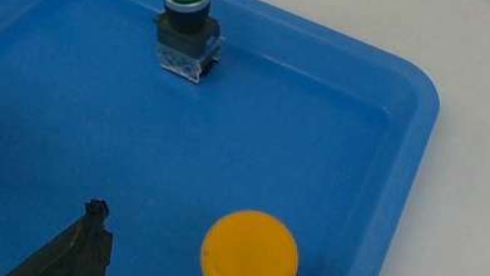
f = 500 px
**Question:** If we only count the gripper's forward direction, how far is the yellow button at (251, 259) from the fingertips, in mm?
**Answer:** The yellow button at (251, 259): 64 millimetres.

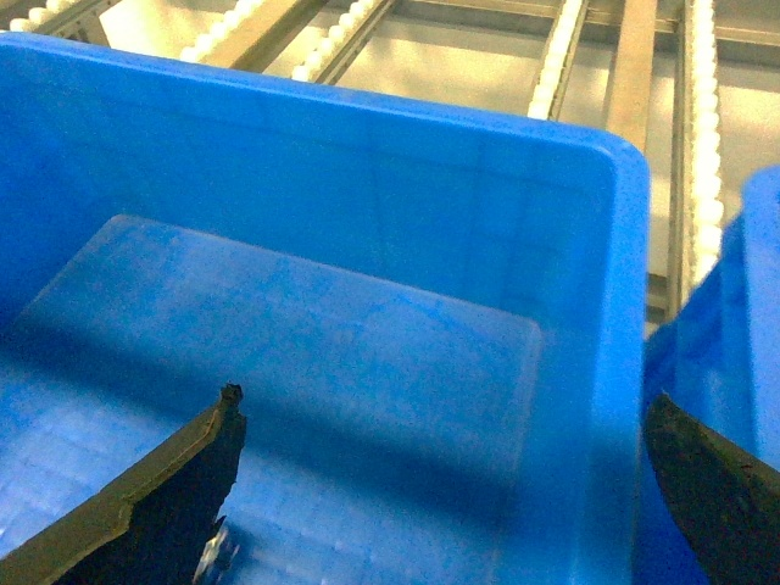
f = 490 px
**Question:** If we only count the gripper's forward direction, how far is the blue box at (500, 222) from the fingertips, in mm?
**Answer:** The blue box at (500, 222): 198 millimetres.

